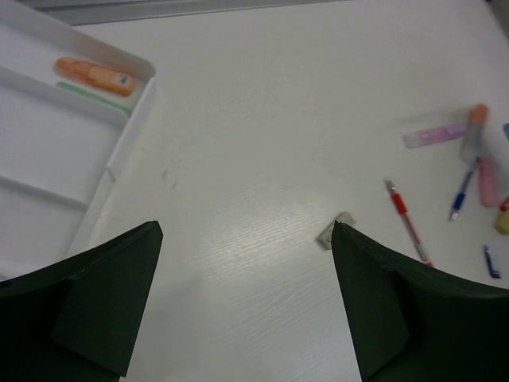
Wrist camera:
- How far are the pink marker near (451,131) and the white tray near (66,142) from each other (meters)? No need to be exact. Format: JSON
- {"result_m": 0.55}
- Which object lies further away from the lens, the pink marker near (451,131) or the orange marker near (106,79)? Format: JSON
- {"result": "pink marker"}
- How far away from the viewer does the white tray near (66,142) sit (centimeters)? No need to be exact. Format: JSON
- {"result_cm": 34}
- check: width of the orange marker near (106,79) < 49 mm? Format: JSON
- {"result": true}
